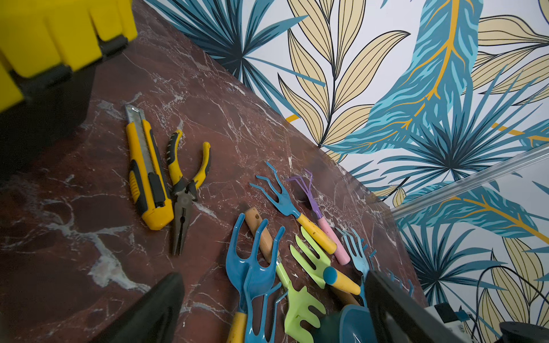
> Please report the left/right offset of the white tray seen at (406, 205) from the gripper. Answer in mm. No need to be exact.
Not found.
